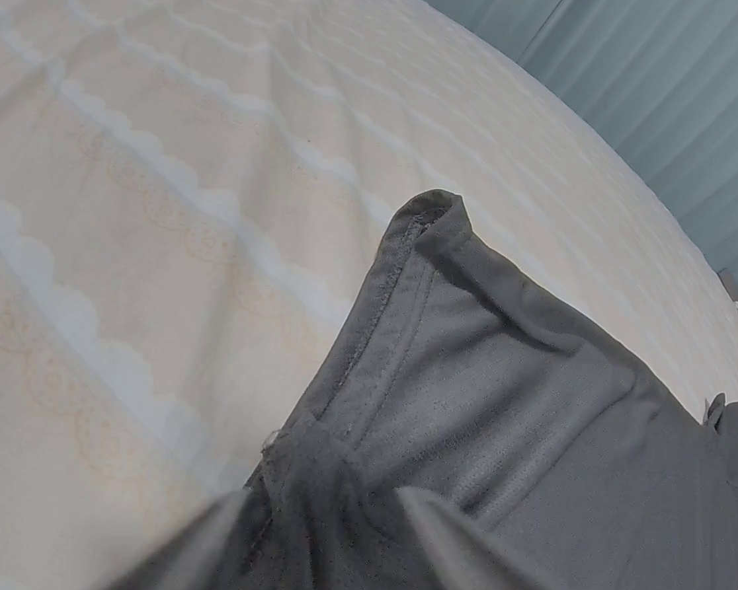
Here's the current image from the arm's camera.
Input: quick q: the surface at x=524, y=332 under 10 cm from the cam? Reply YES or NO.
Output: NO
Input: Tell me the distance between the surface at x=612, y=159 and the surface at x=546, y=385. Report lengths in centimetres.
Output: Just about 90.7 cm.
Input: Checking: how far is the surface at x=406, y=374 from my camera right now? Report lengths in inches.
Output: 5.2 in.
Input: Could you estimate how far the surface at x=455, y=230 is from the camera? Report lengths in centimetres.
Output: Looks like 15.8 cm.
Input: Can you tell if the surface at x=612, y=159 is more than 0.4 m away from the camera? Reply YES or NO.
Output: YES
